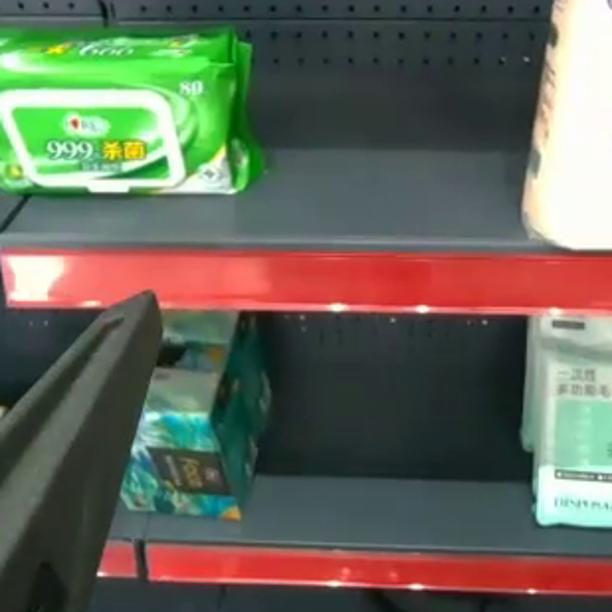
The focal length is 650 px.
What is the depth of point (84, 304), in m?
0.44
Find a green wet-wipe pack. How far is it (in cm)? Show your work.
Position in the image: (102, 109)
Opposite edges: (91, 28), (91, 191)
Apparent span = 191 − 28 = 163 px
Physical span ≈ 10.8 cm
Distance from the camera = focal length × physical span / apparent span = 650 × 10.8 / 163 = 43.1 cm
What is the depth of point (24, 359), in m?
0.84
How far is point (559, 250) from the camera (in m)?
0.43
